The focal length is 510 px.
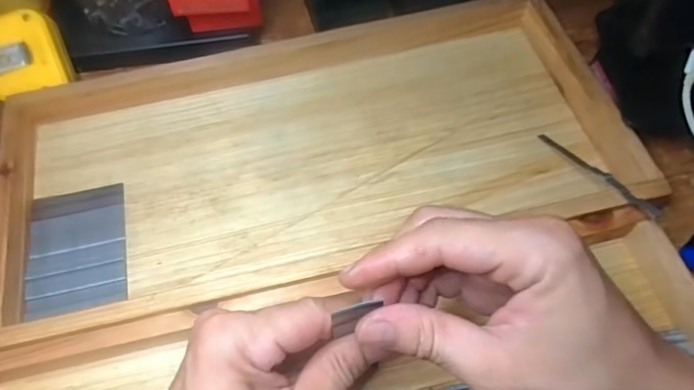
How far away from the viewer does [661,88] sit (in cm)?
39.0

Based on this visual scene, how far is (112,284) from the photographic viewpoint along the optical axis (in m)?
0.336

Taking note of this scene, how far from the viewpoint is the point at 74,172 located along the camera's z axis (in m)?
0.382

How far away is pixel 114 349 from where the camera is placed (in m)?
0.298

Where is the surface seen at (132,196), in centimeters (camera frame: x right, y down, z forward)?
(-15.8, 0.1, 36.8)

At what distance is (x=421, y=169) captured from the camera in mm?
379

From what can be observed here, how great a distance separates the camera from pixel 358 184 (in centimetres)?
37.3

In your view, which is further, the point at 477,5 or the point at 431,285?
the point at 477,5

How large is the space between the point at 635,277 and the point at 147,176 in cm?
34.2

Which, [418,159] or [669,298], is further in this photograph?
[418,159]

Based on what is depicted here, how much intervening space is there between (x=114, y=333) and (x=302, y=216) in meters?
0.143

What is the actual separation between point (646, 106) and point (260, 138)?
11.42 inches

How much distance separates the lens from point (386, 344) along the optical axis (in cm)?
22.3

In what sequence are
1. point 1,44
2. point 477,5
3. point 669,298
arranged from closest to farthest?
point 669,298 → point 1,44 → point 477,5

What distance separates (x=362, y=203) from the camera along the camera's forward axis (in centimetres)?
36.4

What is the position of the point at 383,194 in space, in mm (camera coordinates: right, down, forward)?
(25, 0, 368)

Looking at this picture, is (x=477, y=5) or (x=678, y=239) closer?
(x=678, y=239)

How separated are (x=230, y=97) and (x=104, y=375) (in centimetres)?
22.6

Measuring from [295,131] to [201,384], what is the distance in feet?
0.753

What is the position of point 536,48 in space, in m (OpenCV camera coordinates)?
(0.153, -0.119, 0.431)

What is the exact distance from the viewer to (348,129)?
399 mm

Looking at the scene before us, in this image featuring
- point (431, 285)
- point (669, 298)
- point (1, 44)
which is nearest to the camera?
point (431, 285)

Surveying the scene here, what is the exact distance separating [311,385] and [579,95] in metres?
0.291
